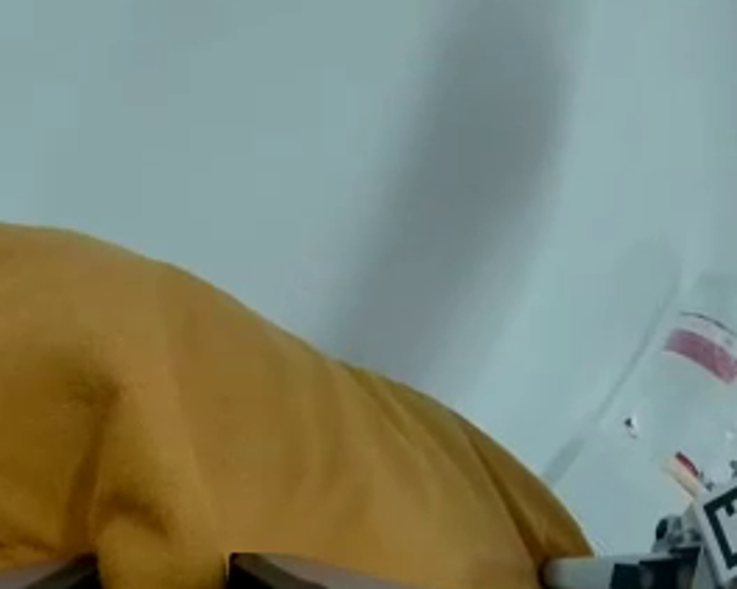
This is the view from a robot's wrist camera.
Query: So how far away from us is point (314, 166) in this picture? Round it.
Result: 33 centimeters or so.
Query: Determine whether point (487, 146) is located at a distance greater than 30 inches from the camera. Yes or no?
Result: no
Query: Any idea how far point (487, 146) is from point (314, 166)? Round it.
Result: Around 20 centimeters, point to point.
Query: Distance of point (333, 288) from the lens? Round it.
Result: Looks like 39 centimeters.
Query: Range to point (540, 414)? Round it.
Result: The camera is 81 centimeters from point (540, 414).
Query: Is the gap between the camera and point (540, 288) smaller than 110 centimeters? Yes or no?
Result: yes
